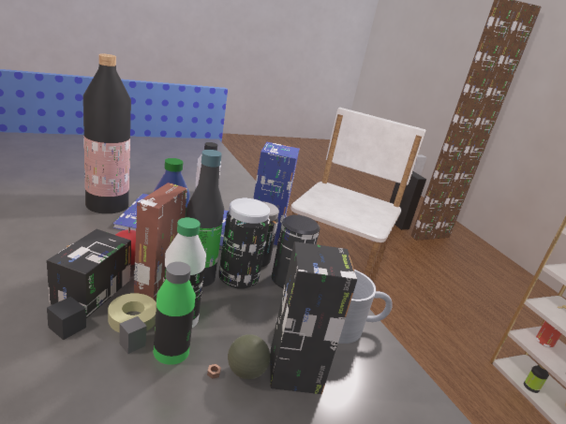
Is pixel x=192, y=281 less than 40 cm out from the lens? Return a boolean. False
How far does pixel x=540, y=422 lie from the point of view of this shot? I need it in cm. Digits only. 170.1
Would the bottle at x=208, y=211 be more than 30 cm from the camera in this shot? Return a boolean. True
